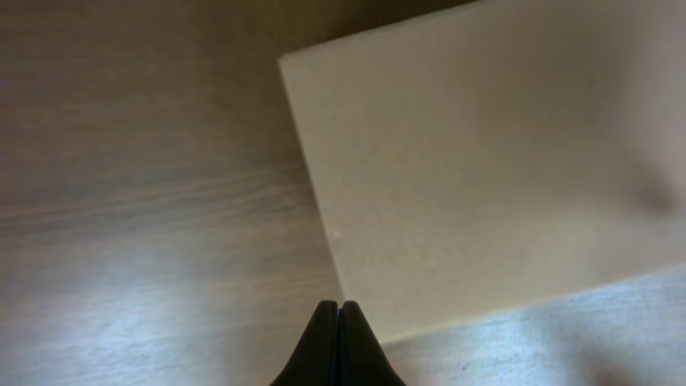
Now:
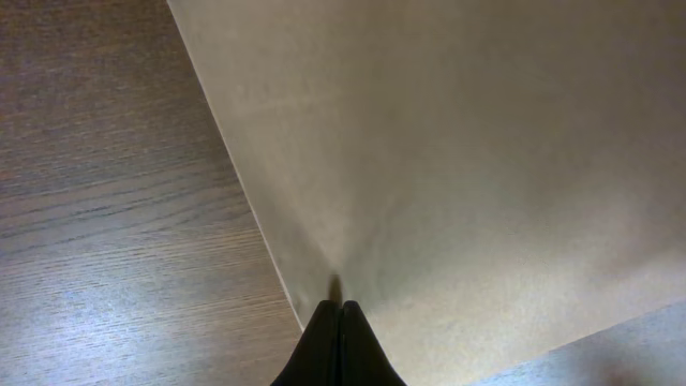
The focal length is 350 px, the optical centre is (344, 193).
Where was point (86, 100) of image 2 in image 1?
[184, 120]
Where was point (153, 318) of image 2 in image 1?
[214, 289]
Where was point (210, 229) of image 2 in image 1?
[263, 219]
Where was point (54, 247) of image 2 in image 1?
[149, 227]
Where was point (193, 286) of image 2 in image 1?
[246, 264]
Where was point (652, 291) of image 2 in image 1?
[632, 292]
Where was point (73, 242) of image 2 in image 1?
[162, 224]
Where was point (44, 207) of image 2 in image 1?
[146, 197]
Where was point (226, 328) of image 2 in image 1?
[269, 301]
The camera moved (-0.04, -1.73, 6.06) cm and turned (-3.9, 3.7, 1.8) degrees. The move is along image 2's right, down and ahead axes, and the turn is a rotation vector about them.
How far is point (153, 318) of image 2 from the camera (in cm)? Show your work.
In image 1: (214, 289)
Lens distortion: small
Corrected for the turn = (214, 289) rotated by (3.9, -3.7, -1.8) degrees = (193, 270)
Shift in y = 270 - 318 = -48 px
Pixels from centre = 270 - 193 = 77 px
Depth = (focal length × move down - pixels from centre × move ahead) / shift = (350 × (-1.73) - 77 × 6.06) / (-48) = (-605.5 - 466.62) / (-48) = -1072.12 / (-48) = 22.3 cm
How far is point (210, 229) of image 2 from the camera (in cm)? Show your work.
In image 1: (263, 219)
Lens distortion: small
Corrected for the turn = (263, 219) rotated by (3.9, -3.7, -1.8) degrees = (240, 198)
Shift in y = 198 - 229 = -31 px
Pixels from centre = 198 - 193 = 5 px
Depth = (focal length × move down - pixels from centre × move ahead) / shift = (350 × (-1.73) - 5 × 6.06) / (-31) = (-605.5 - 30.3) / (-31) = -635.8 / (-31) = 20.5 cm
